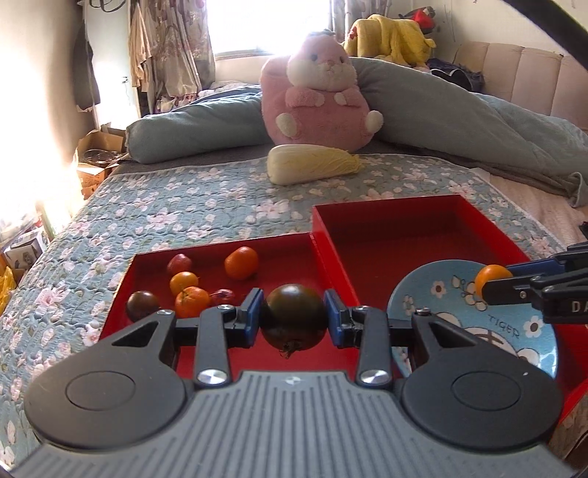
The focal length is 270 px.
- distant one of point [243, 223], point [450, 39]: point [450, 39]
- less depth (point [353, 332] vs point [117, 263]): point [353, 332]
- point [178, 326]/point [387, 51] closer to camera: point [178, 326]
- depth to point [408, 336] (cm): 9
